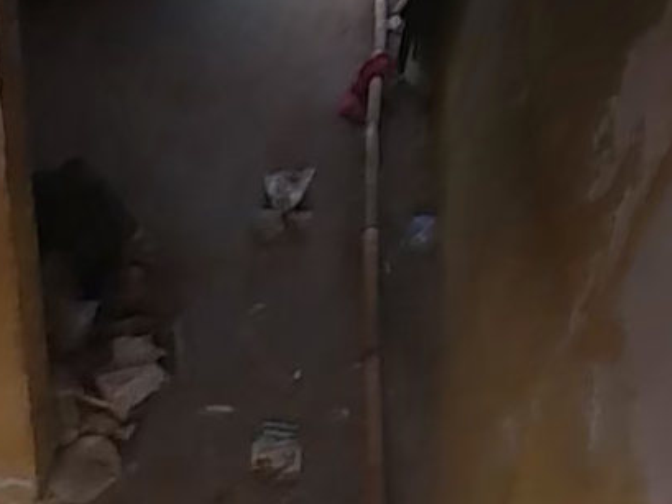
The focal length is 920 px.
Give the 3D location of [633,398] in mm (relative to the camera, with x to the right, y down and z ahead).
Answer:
(283, 141, 920)

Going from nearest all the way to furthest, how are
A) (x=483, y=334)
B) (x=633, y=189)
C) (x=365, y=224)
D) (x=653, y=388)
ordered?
(x=653, y=388)
(x=633, y=189)
(x=483, y=334)
(x=365, y=224)

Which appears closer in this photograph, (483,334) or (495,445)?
(495,445)

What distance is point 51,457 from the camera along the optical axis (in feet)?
5.170

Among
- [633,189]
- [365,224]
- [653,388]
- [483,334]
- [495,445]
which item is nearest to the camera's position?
[653,388]

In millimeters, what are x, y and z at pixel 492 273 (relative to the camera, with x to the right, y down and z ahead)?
(274, 39, 1682)

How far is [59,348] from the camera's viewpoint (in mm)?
1712

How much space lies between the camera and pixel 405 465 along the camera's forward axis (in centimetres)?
174.3

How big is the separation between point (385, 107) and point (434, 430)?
1264 millimetres

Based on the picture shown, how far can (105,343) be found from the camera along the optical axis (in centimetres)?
177.0

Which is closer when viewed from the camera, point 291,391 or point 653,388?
point 653,388

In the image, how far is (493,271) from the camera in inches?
65.94

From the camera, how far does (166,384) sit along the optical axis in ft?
5.818

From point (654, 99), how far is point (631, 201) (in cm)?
11.9

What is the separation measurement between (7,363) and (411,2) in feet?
6.338

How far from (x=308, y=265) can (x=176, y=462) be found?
56.7cm

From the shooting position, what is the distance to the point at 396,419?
1773 mm

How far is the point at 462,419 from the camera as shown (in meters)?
1.639

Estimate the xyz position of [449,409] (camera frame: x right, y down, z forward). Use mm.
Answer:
(202, 285, 1688)

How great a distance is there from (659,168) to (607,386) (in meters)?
0.230

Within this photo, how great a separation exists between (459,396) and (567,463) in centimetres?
56.5

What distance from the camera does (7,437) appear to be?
144.4 cm

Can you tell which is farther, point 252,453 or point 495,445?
point 252,453
